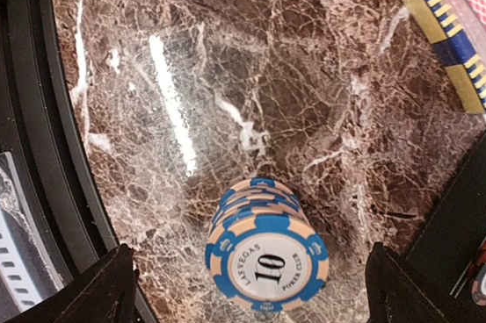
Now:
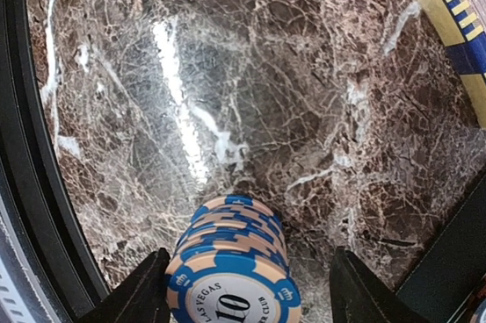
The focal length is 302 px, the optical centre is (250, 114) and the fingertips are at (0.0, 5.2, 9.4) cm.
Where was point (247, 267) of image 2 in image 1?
[282, 226]
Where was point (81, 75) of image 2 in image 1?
[112, 76]
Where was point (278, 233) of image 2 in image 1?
[299, 207]
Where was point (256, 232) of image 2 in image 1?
[283, 202]
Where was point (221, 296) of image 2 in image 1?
[260, 256]
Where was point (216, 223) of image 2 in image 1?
[248, 197]
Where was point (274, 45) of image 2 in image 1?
[289, 46]
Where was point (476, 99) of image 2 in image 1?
[460, 86]
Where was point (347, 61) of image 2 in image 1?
[350, 59]
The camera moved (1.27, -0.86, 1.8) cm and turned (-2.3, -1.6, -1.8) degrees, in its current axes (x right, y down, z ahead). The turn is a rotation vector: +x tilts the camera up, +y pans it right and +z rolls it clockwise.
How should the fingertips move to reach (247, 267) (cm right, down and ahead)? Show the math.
Same point in image 1: (282, 226)
Lens distortion: too large to triangulate
Depth ≈ 7.2 cm
Right of the camera ≈ -0.1 cm
Down from the camera ≈ 4.0 cm
Offset = (right, down, depth) − fingertips = (-0.1, 4.0, 7.2) − (0.0, 5.2, 9.4) = (-0.1, -1.2, -2.2) cm
If I closed now, would that point be between the fingertips? no
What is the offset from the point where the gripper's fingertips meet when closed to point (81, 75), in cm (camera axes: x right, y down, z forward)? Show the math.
Same point in image 1: (112, 76)
Lens distortion: too large to triangulate
Depth ≈ 11.9 cm
Right of the camera ≈ -7.5 cm
Down from the camera ≈ -1.8 cm
Offset = (right, down, depth) − fingertips = (-7.5, -1.8, 11.9) − (0.0, 5.2, 9.4) = (-7.5, -7.0, 2.5) cm
If I closed now, would that point be between the fingertips? no
